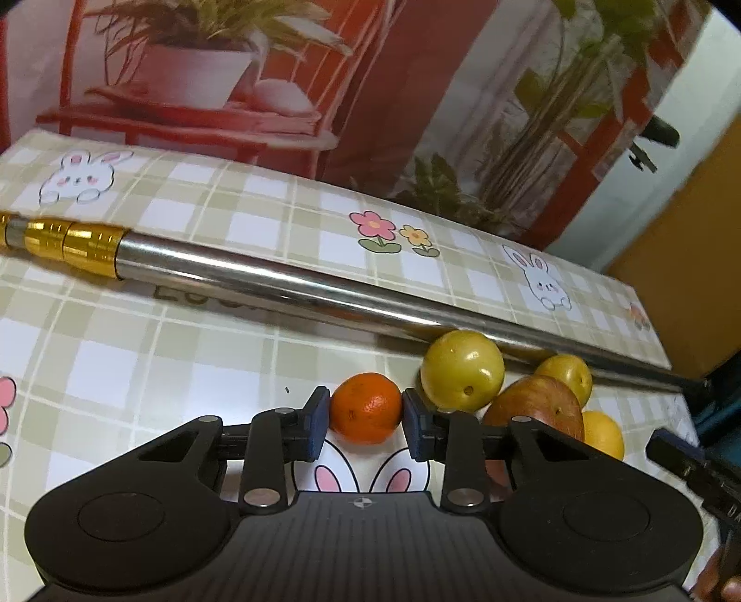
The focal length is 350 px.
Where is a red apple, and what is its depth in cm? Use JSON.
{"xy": [537, 405], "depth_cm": 15.7}
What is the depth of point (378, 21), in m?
0.305
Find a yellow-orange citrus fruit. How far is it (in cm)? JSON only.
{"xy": [602, 433], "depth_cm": 16.7}
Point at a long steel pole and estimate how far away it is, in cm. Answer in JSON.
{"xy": [296, 289], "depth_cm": 18.5}
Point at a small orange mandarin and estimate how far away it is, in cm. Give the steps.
Location: (365, 408)
Endpoints: (365, 445), (366, 372)
Size in the image = √((366 - 365)² + (445 - 372)²) = 73 px
Actual size ≈ 3.2 cm
Depth = focal length · actual size / size in the image = 350 · 3.2 / 73 = 15.3 cm
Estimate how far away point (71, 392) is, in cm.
12.1
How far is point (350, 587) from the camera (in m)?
0.039
